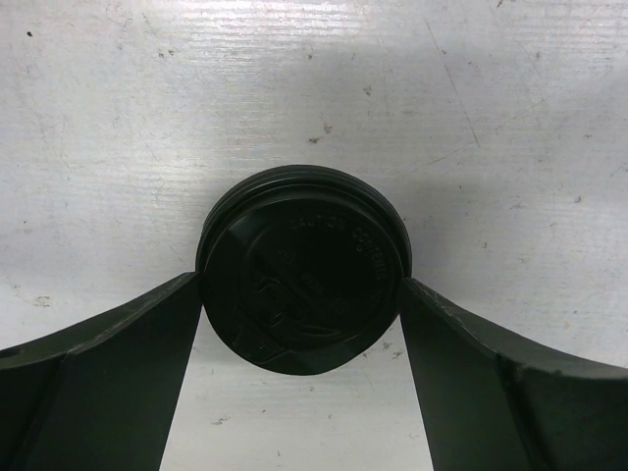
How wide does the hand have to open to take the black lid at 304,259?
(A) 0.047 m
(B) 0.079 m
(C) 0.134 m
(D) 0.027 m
B
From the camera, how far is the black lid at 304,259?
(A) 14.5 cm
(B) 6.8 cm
A
